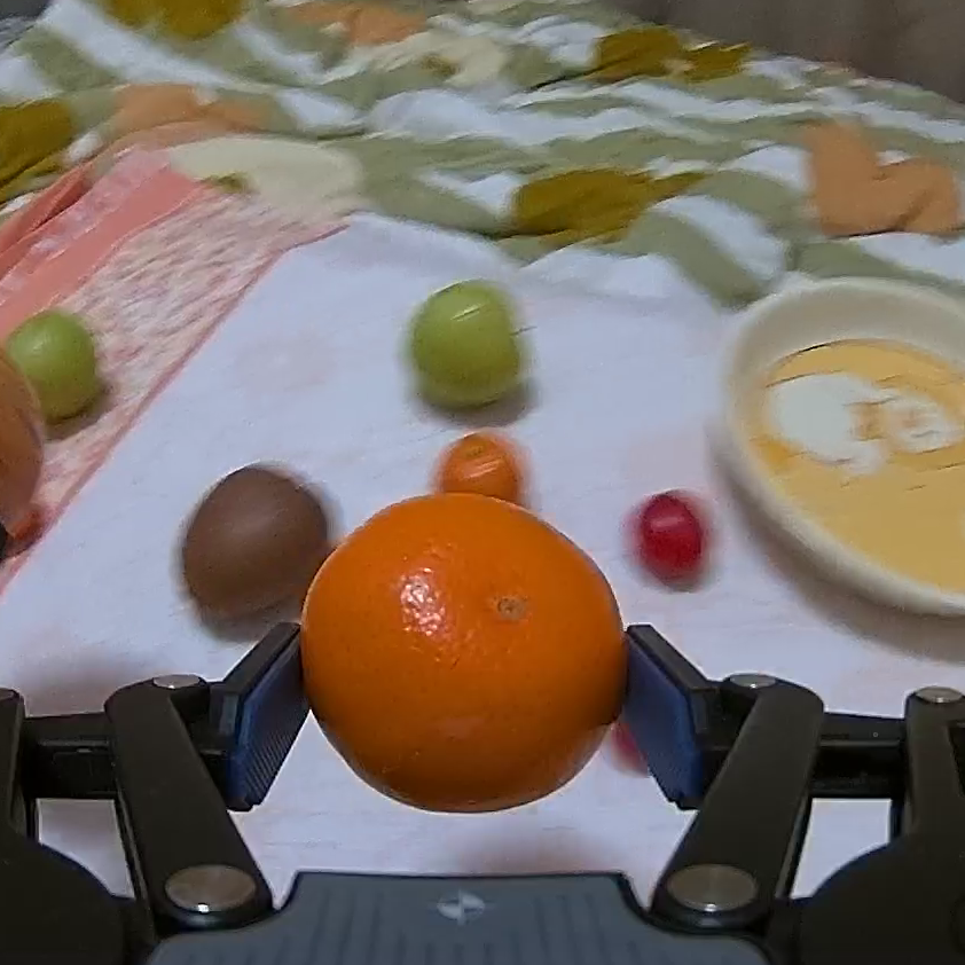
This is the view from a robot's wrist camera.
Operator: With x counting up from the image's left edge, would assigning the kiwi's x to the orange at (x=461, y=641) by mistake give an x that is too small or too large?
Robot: too small
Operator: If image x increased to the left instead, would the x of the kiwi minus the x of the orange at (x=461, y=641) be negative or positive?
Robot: positive
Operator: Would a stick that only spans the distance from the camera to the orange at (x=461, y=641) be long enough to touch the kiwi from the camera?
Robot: no
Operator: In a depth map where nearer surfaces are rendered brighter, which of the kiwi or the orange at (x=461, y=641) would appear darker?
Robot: the kiwi
